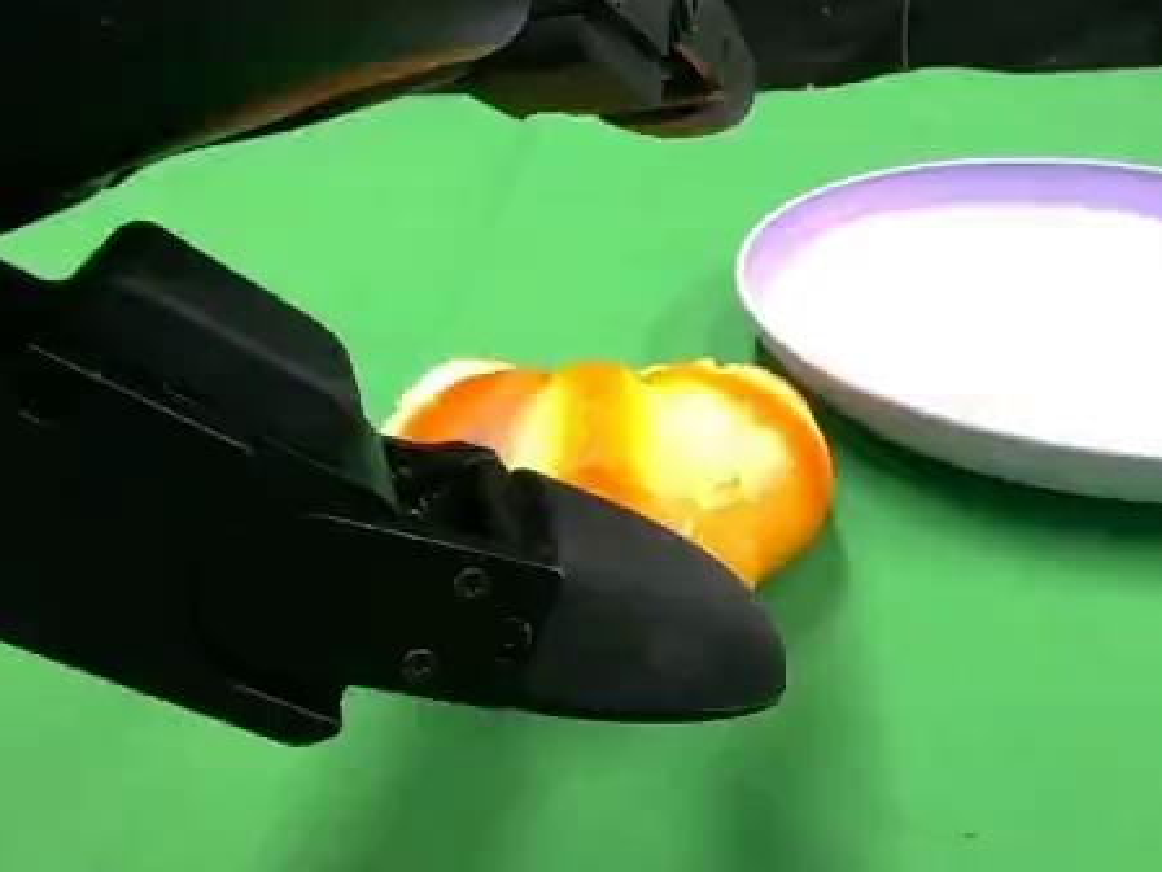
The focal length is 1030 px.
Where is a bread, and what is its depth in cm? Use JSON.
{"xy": [667, 447], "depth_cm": 20.1}
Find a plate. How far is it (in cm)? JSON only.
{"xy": [1082, 325], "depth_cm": 31.5}
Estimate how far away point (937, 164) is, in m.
0.38
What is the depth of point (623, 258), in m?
0.40
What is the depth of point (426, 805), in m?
0.18
